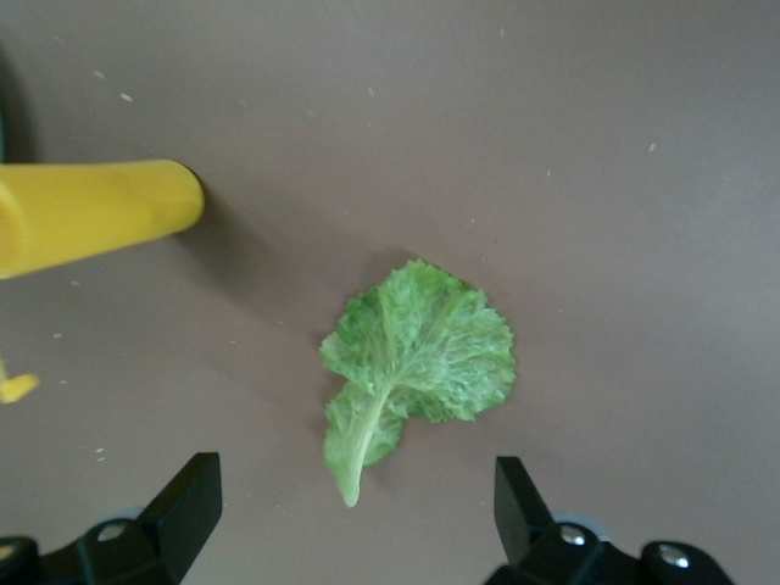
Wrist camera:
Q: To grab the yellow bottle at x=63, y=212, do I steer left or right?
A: left
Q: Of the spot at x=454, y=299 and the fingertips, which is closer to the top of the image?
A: the spot at x=454, y=299
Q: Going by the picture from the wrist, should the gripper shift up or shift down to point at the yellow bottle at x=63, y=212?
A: up
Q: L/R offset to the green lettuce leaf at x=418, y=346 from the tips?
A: right by 1.1 in
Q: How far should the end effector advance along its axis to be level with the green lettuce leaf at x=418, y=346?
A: around 5.4 in
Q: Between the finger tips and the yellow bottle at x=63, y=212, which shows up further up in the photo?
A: the yellow bottle at x=63, y=212
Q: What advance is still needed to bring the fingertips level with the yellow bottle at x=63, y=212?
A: around 2.5 in
